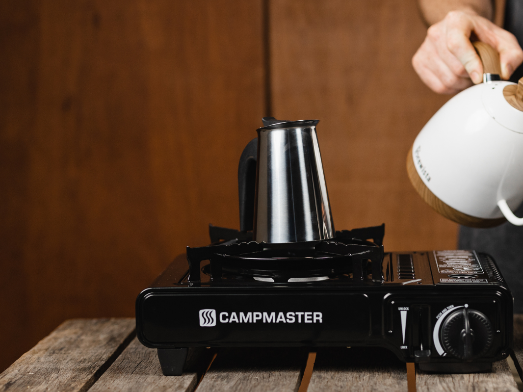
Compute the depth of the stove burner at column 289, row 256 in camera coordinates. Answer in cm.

Roughly 71.3 cm.

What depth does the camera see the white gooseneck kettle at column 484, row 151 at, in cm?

Roughly 72.8 cm.

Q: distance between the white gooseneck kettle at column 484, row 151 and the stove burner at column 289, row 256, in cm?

Roughly 20.8 cm.

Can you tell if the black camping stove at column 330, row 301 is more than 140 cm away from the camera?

No.

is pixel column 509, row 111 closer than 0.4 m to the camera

No.

